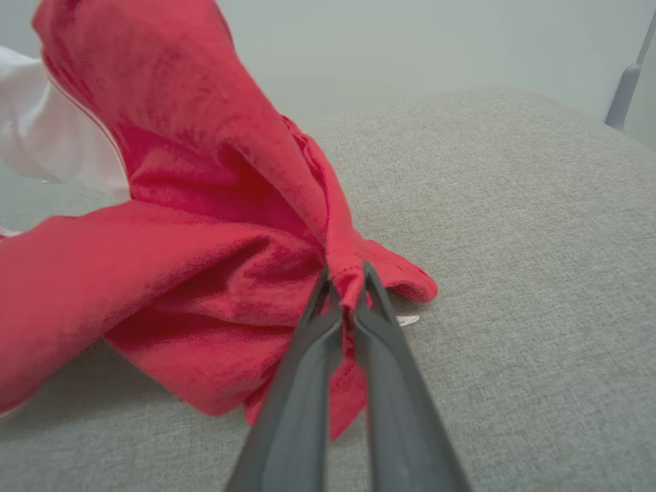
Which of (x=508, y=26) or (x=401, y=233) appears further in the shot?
(x=508, y=26)

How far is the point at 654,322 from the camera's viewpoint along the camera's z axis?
5.78 inches

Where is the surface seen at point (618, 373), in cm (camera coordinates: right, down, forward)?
(12.1, 5.3, 13.4)

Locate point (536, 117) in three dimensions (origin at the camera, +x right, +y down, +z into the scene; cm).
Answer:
(19.9, -12.3, 31.1)

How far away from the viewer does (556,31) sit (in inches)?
24.40

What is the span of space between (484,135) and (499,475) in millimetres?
263

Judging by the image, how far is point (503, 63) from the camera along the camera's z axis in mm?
646

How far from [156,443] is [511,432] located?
0.146 meters

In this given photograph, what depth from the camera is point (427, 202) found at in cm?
23.0

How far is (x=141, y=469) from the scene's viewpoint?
138 millimetres

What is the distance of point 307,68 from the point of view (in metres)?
0.607

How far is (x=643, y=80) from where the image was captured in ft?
2.314

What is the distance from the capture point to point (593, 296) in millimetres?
161

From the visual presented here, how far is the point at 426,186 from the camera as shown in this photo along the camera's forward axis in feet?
0.803

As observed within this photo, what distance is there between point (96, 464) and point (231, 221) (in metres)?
0.119

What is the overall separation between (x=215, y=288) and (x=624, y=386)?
6.79 inches

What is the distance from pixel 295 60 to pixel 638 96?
78.2 cm

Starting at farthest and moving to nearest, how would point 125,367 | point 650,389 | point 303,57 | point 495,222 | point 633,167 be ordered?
1. point 303,57
2. point 633,167
3. point 495,222
4. point 125,367
5. point 650,389

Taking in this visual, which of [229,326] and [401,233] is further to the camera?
[401,233]

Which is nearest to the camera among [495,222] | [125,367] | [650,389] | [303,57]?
[650,389]

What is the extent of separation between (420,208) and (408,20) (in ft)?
1.689

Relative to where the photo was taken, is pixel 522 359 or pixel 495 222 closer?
pixel 522 359

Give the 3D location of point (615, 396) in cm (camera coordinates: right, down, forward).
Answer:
(11.5, 6.0, 12.8)
